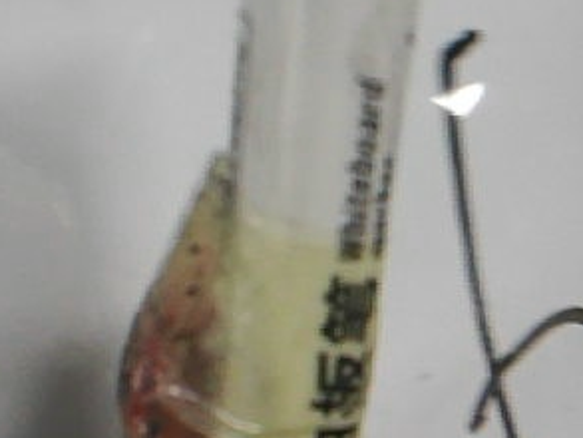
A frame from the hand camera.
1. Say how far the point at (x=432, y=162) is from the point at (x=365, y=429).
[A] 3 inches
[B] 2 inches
[B] 2 inches
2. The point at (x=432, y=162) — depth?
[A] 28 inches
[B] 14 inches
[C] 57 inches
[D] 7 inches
[D] 7 inches
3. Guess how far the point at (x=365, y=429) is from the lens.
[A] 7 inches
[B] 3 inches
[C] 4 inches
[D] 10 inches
[A] 7 inches
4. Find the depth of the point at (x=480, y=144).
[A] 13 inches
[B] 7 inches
[B] 7 inches
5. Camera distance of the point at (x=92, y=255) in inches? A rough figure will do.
5 inches
